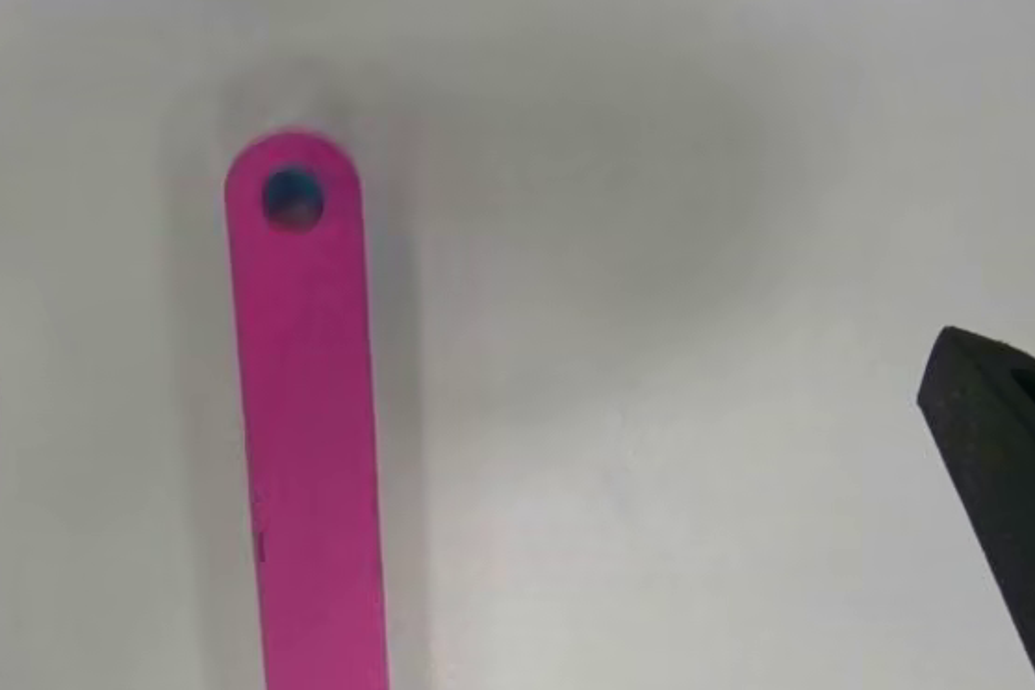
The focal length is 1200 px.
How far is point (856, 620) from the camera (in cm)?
20.3
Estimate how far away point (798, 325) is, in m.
0.189
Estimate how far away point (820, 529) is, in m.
0.198
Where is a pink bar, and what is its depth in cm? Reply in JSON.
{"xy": [301, 295], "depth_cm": 17.6}
